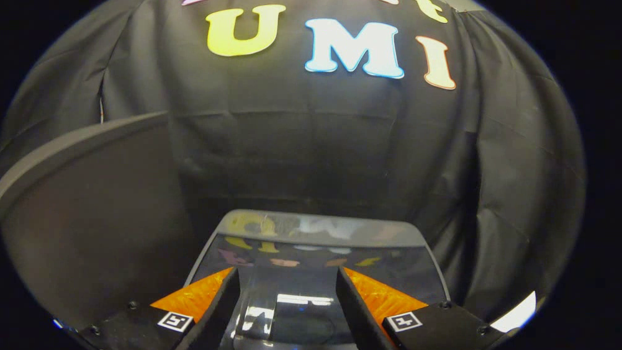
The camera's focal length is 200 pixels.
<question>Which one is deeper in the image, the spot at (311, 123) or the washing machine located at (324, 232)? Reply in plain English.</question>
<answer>Of the washing machine located at (324, 232) and the spot at (311, 123), the more distant from the viewpoint is the spot at (311, 123).</answer>
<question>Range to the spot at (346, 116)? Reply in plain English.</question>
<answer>The spot at (346, 116) lies at roughly 67.0 cm from the camera.</answer>
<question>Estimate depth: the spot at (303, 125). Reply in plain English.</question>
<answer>The distance between the lens and the spot at (303, 125) is 68.5 cm.</answer>
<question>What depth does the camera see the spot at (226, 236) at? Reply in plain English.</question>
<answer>The distance from the camera to the spot at (226, 236) is 29.8 cm.</answer>
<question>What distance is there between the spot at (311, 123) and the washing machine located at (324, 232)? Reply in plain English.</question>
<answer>distance from the spot at (311, 123) to the washing machine located at (324, 232) is roughly 47.7 cm</answer>
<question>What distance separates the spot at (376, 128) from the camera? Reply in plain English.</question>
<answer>The estimated depth of the spot at (376, 128) from the camera is 68.1 cm.</answer>
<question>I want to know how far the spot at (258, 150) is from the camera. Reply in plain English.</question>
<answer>The depth of the spot at (258, 150) is 70.7 cm.</answer>
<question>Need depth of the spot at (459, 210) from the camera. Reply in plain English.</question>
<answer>The camera sees the spot at (459, 210) at a depth of 80.3 cm.</answer>
